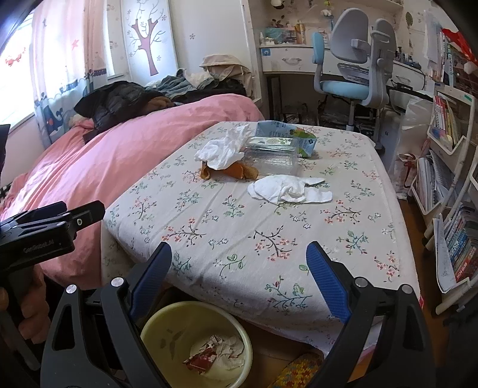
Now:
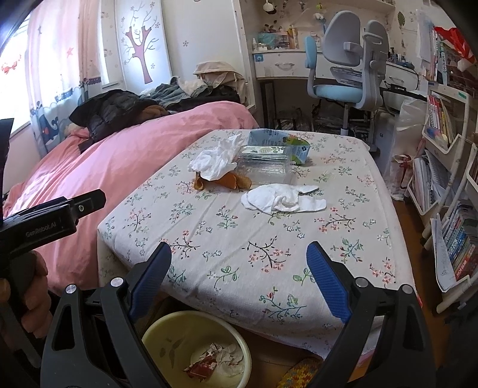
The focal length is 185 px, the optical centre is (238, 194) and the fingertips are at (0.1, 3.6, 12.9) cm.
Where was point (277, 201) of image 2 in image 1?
[284, 192]
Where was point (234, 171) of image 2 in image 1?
[241, 161]
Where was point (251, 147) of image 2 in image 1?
[258, 138]
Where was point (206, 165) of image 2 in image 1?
[213, 154]
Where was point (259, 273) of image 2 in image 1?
[265, 262]
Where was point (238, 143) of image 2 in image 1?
[245, 133]
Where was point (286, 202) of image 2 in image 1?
[293, 193]
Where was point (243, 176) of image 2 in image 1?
[250, 166]
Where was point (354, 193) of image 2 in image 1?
[359, 187]
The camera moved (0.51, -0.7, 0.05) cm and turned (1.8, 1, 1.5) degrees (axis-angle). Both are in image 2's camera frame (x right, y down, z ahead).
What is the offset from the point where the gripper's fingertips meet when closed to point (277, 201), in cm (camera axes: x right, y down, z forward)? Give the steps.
In image 1: (284, 192)
Lens distortion: small
Corrected for the turn = (284, 192) rotated by (-1.8, -1, -1.5) degrees = (281, 197)
Disparity in x = 281 - 277 = 4 px, too small to triangulate
Depth ≈ 25.7 cm
Right of the camera ≈ 5.6 cm
Down from the camera ≈ 1.1 cm
Offset = (right, down, depth) - fingertips = (5.6, 1.1, 25.7) - (0.1, 3.6, 12.9) = (5.5, -2.5, 12.8) cm
Between the fingers? no
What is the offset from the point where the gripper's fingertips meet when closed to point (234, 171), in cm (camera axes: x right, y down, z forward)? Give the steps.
In image 1: (241, 161)
Lens distortion: small
Corrected for the turn = (241, 161) rotated by (-1.8, -1, -1.5) degrees = (237, 167)
Disparity in y = 167 - 171 = -4 px, too small to triangulate
Depth ≈ 32.1 cm
Right of the camera = (x - centre x) × depth / focal length = (234 - 238) × 32.1 / 185 = -0.7 cm
Down from the camera = (y - centre y) × depth / focal length = (171 - 194) × 32.1 / 185 = -4.0 cm
Offset = (right, down, depth) - fingertips = (-0.7, -4.0, 32.1) - (0.1, 3.6, 12.9) = (-0.8, -7.6, 19.2) cm
Between the fingers? no
